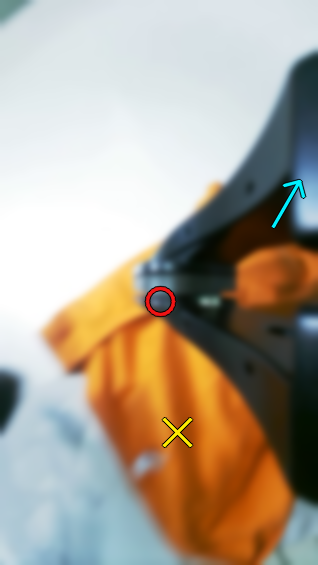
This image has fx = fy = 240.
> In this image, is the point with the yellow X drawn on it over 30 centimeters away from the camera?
no
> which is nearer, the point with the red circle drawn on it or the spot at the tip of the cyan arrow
the spot at the tip of the cyan arrow
